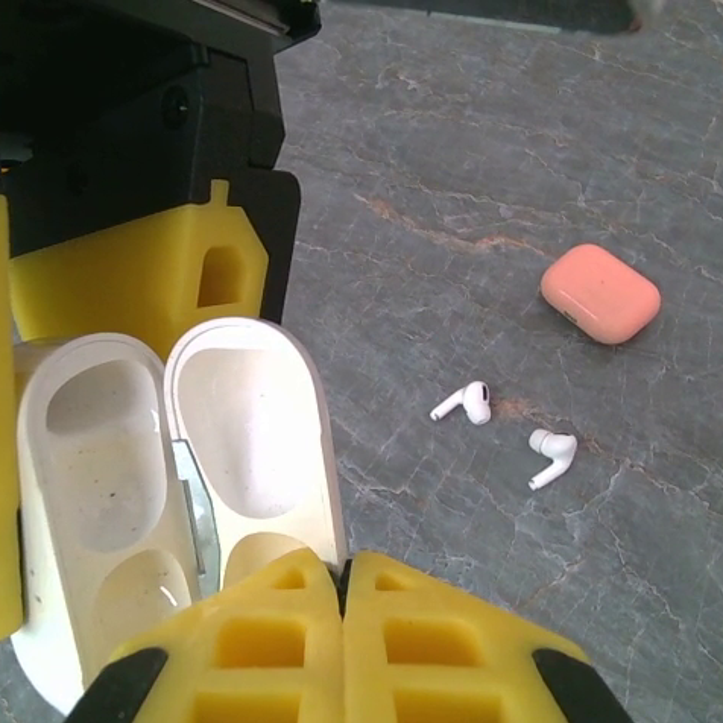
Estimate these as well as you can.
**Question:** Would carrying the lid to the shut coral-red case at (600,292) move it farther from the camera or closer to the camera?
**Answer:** farther

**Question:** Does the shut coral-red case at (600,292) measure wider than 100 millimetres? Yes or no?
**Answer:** No.

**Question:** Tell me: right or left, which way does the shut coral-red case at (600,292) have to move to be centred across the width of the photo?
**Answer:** left

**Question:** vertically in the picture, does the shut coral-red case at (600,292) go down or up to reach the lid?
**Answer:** down

